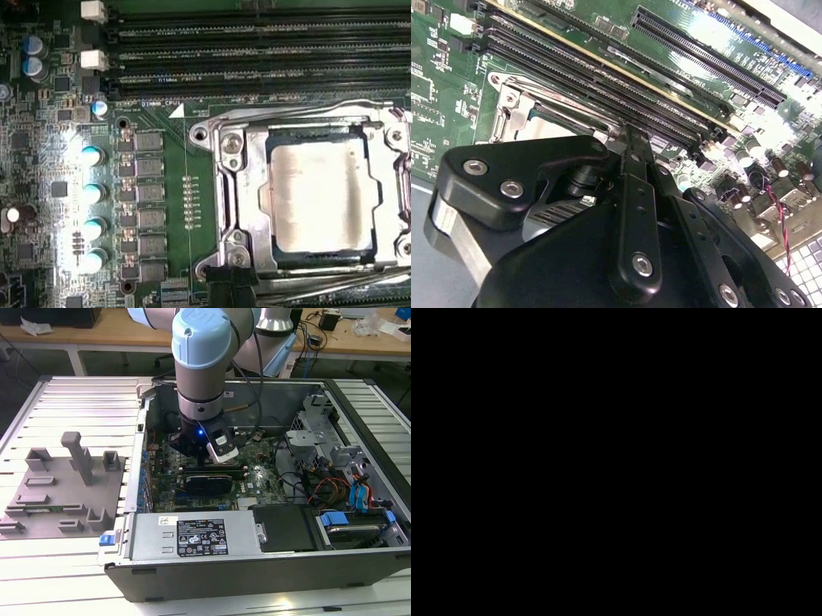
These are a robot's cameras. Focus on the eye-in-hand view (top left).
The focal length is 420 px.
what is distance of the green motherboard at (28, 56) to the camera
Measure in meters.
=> 0.171 meters
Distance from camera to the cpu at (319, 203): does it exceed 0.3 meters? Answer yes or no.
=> no
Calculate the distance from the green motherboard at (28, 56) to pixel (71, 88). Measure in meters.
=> 0.022 meters
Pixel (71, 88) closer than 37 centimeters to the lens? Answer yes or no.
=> yes
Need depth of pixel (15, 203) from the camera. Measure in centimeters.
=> 17.2 centimeters
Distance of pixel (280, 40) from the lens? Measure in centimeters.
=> 17.8 centimeters
